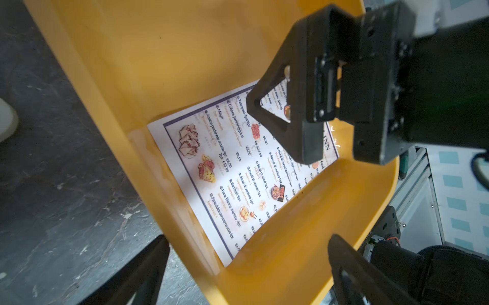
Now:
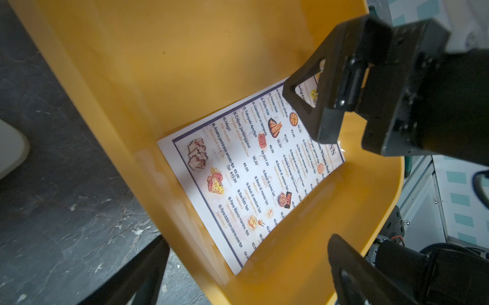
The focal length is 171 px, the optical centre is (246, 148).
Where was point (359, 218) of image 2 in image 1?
[352, 211]
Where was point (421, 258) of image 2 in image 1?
[416, 259]
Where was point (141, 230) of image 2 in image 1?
[130, 214]
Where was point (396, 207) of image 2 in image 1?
[392, 207]
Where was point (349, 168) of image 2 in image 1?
[344, 165]
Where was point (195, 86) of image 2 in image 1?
[190, 73]
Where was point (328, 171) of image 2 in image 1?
[323, 167]
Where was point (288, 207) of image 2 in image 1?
[281, 200]
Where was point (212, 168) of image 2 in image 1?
[203, 156]
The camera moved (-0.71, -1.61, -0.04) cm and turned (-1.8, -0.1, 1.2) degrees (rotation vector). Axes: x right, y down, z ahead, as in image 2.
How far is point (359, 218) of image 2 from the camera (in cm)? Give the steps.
Match in image 1: (352, 211)
Lens distortion: small
Corrected for the turn = (352, 211) rotated by (1.8, 0.1, -1.2) degrees = (352, 203)
Shift in y = 203 - 218 = -15 px
Pixels from centre = 203 - 148 = 55 px
Depth = (focal length * move down - pixels from centre * move ahead) / shift = (171 * (-1.61) - 55 * (-0.04)) / (-15) = (-275.31 - (-2.2)) / (-15) = -273.11 / (-15) = 18.2 cm
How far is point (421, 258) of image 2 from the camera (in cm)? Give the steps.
Match in image 1: (416, 259)
Lens distortion: small, but non-square pixels can throw off triangulation
Depth by eye ~ 24.3 cm
